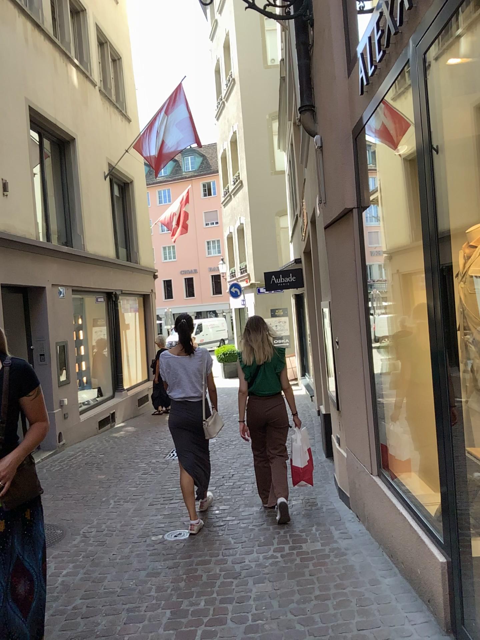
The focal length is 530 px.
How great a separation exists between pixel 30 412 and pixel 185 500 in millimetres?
2181

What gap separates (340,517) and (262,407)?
39.1 inches

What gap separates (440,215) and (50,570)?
3274 millimetres

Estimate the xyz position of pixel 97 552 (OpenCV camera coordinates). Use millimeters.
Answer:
(-1018, 1663, 3795)

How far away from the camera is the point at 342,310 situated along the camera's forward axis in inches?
144

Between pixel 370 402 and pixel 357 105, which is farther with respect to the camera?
pixel 370 402

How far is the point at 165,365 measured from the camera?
13.6ft

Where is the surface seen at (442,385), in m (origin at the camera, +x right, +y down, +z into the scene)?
(0.81, 0.27, 2.14)

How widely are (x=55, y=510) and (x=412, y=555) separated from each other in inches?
136

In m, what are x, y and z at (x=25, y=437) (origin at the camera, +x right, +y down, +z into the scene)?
(-0.90, 0.50, 2.23)

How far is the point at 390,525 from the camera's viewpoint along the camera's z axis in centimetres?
300

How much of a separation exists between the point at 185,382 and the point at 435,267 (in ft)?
7.98

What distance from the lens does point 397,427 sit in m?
4.35

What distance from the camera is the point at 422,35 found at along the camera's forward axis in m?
2.11

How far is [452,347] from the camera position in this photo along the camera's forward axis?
83.2 inches

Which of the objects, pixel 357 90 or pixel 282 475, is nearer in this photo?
pixel 357 90

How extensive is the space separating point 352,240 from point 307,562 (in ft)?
6.57

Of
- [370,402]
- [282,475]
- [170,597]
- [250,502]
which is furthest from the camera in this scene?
[250,502]

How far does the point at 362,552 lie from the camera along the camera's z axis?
3230 mm

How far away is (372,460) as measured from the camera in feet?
11.8

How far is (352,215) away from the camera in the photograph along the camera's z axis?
11.3 feet

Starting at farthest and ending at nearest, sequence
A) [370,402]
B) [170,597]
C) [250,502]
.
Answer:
[250,502] > [370,402] > [170,597]

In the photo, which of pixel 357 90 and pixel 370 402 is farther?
pixel 370 402
